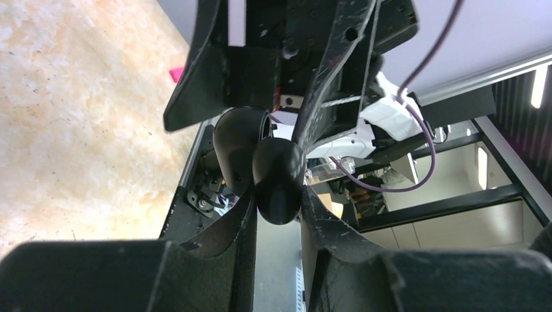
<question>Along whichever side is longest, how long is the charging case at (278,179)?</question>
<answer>Roughly 4.3 cm.</answer>
